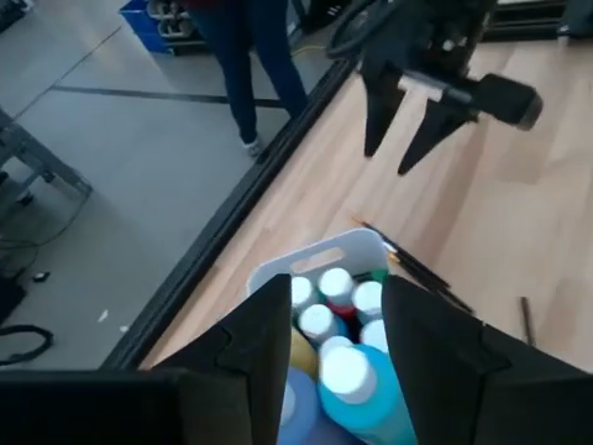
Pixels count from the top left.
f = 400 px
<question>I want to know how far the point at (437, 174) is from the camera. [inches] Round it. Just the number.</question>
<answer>19</answer>
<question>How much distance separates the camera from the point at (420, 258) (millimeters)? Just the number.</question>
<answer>430</answer>
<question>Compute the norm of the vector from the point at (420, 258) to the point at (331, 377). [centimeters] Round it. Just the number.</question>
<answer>25</answer>
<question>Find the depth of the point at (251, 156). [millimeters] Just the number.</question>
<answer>2170</answer>
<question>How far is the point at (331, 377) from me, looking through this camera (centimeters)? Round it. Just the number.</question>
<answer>22</answer>
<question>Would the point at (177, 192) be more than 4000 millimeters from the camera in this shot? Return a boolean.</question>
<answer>false</answer>
